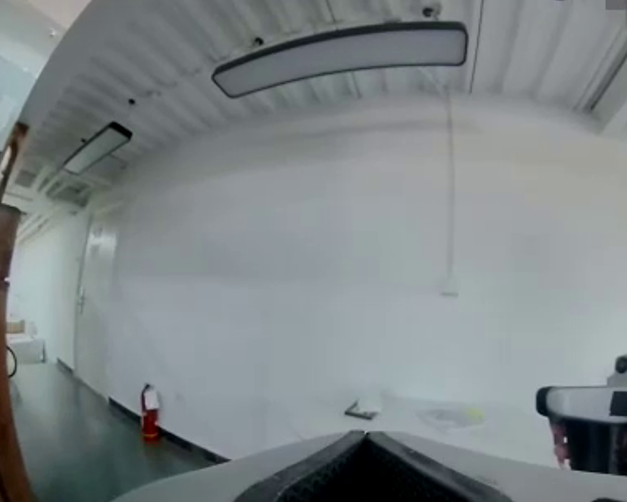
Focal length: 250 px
What's the z-distance of the spot at (370, 357) from the camera? Use centimeters.
Answer:
Roughly 111.6cm
What is the true 3D distance from the spot at (398, 301) to the spot at (264, 108)? Use centimeters.
Answer:
Roughly 165.0cm
Find the distance between the spot at (147, 266) and the camera. Use centimeters.
Answer:
Roughly 196.5cm
closer to camera: the spot at (264, 108) or the spot at (398, 301)?
Answer:
The spot at (398, 301)
Is the spot at (502, 307) farther from the camera than the spot at (507, 144), or is it the other way around?
Answer:
The spot at (507, 144)
From this vantage point, how far off is the spot at (568, 301)? Use centimeters.
Answer:
Roughly 81.0cm
